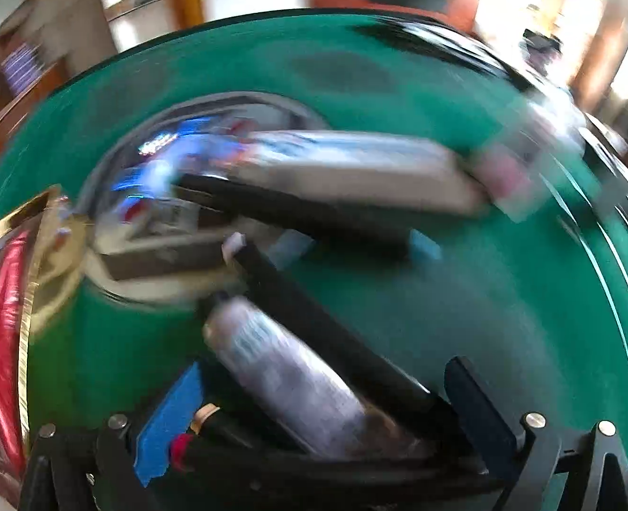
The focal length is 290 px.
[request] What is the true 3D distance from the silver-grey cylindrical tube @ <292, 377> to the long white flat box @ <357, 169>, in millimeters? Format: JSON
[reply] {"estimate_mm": 98}
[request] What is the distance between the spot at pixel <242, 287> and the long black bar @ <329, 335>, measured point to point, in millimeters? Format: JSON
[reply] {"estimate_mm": 48}
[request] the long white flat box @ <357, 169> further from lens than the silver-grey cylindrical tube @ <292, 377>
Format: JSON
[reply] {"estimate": true}
